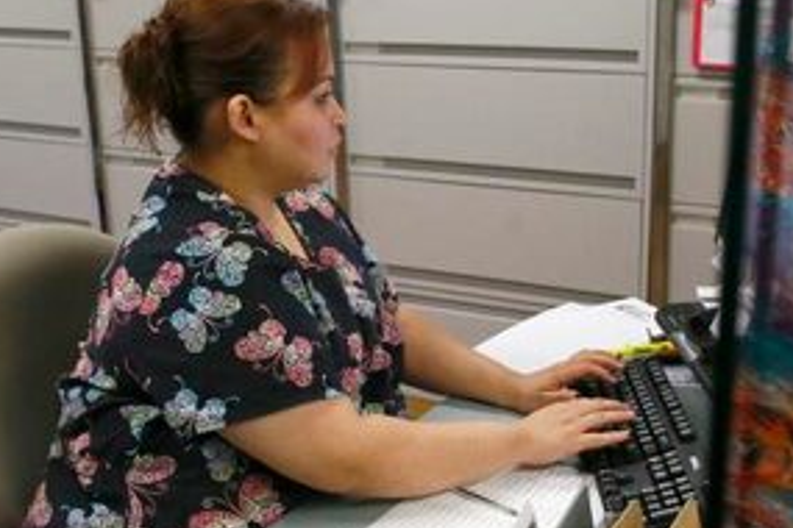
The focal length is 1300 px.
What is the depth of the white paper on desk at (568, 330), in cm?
210.0
